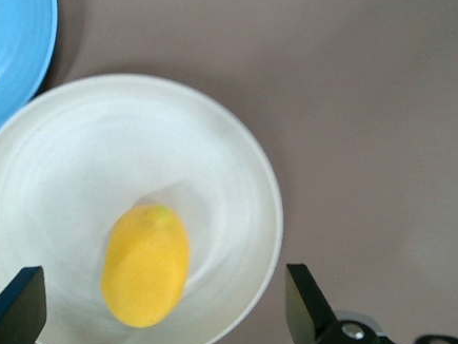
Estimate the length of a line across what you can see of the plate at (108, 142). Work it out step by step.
Actual span: about 21.0 cm
Opposite edges: (13, 116), (237, 322)
Apparent span = sqrt((237 - 13)^2 + (322 - 116)^2) = 304 px
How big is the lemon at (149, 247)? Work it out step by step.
Actual span: about 7.8 cm
Opposite edges: (133, 326), (159, 205)
Apparent span = sqrt((159 - 133)^2 + (326 - 205)^2) = 124 px
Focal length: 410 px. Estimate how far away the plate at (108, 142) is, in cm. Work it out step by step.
Depth = focal length * actual span / apparent span = 410 * 21.0 / 304 = 28.3 cm
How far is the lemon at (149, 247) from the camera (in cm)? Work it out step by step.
Depth = focal length * actual span / apparent span = 410 * 7.8 / 124 = 25.8 cm
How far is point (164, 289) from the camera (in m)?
0.25
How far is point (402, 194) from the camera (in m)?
0.32
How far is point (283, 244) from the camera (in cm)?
32.8
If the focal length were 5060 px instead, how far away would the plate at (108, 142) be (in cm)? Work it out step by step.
Depth = focal length * actual span / apparent span = 5060 * 21.0 / 304 = 349.5 cm
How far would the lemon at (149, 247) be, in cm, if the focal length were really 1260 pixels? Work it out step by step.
Depth = focal length * actual span / apparent span = 1260 * 7.8 / 124 = 79.3 cm
